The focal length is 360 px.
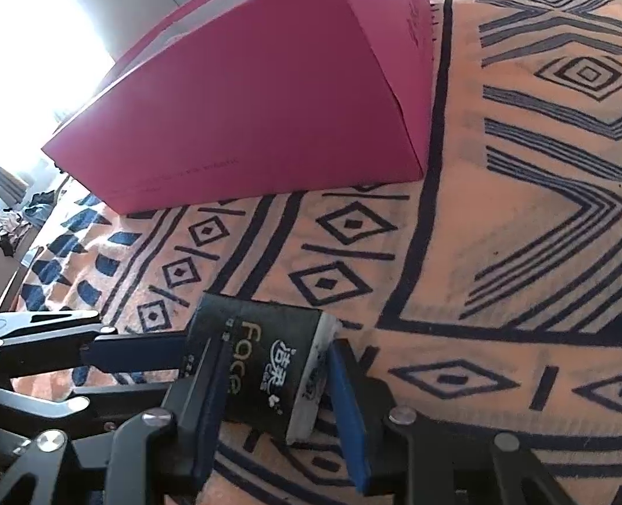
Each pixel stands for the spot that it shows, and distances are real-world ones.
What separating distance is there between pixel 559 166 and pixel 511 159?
0.02 m

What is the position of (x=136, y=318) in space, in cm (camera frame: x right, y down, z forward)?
(-11.4, 4.3, 21.1)

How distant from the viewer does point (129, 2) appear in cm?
194.7

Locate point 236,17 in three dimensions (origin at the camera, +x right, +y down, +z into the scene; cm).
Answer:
(-2.6, -8.8, 11.1)

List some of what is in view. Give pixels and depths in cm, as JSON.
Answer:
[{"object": "pink box", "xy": [265, 88], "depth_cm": 14.0}, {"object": "black tissue pack", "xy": [271, 361], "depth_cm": 12.0}]

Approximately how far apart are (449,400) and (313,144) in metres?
0.12

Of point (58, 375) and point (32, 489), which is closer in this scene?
point (32, 489)

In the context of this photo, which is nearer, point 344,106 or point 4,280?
point 344,106

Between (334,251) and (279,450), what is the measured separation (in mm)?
91

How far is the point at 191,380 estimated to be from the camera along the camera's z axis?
0.09 metres

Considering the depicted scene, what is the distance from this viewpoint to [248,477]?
0.12 meters

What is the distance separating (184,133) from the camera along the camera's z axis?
0.590 ft

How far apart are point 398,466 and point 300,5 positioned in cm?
13.7

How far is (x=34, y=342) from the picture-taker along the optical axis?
13.2cm

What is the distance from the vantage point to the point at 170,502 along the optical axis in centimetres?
12.3

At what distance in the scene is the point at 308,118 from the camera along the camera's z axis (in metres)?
0.15

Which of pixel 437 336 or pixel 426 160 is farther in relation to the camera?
pixel 426 160

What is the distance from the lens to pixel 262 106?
150mm
